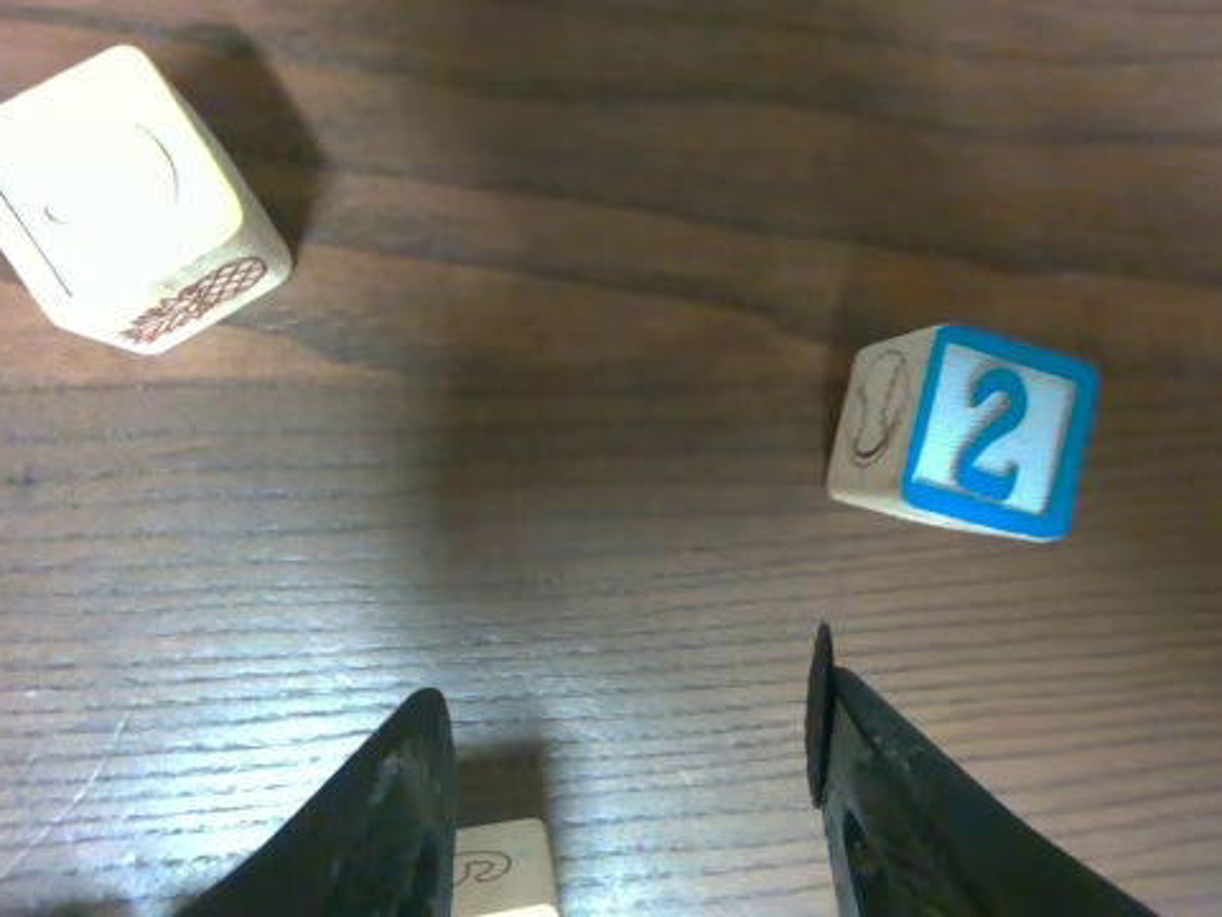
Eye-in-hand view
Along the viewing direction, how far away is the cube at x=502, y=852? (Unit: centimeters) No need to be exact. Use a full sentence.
The cube at x=502, y=852 appears at a camera distance of 14 centimeters.

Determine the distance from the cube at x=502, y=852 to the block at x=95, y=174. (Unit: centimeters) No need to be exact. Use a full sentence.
In the real scene, the cube at x=502, y=852 and the block at x=95, y=174 are separated by 12 centimeters, point to point.

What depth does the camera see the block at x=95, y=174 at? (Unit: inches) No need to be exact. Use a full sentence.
The block at x=95, y=174 appears at a camera distance of 4 inches.

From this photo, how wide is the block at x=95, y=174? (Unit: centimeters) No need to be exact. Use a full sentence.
Measured across, the block at x=95, y=174 comes to 3 centimeters.

